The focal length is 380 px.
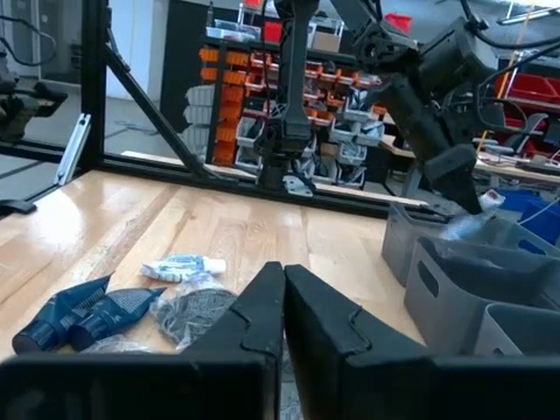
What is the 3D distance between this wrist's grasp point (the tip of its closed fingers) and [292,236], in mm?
484

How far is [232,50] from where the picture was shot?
2.379 metres

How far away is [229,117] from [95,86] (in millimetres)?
1943

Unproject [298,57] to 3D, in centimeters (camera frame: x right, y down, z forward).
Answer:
(3.0, -27.0, 67.4)

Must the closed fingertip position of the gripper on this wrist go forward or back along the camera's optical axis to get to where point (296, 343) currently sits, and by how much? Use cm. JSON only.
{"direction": "back", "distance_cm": 2.5}

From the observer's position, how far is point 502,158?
2564 mm

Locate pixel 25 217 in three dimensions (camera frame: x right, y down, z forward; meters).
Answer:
(-0.346, 0.010, 0.476)

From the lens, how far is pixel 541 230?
116.79 inches

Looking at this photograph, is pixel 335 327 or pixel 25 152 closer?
pixel 335 327

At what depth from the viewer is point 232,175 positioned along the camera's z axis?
2.512ft

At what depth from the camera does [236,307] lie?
0.074 metres

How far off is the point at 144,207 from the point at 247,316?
0.555 m

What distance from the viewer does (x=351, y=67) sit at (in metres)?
2.171

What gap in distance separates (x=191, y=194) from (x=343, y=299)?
0.627 meters

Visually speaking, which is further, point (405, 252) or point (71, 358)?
point (405, 252)

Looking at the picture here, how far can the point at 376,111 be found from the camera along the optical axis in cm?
225.6

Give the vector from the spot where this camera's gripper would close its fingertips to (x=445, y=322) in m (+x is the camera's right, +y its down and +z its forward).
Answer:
(0.156, 0.088, 0.262)

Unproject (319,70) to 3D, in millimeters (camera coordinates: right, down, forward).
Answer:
(215, -792, 2170)

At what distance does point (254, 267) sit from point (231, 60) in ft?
7.219

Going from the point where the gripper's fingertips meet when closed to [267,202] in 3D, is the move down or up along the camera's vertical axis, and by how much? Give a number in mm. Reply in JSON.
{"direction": "up", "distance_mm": 33}

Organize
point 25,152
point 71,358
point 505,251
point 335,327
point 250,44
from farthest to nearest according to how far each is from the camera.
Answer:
point 250,44, point 25,152, point 505,251, point 335,327, point 71,358

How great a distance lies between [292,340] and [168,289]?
0.335 metres

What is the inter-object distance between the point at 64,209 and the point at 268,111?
39.6cm

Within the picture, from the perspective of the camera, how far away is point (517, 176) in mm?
2289

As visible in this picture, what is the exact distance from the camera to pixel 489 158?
8.115 ft

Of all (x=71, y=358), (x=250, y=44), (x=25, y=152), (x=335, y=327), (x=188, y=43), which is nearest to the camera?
(x=71, y=358)

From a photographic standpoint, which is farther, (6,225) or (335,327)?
(6,225)
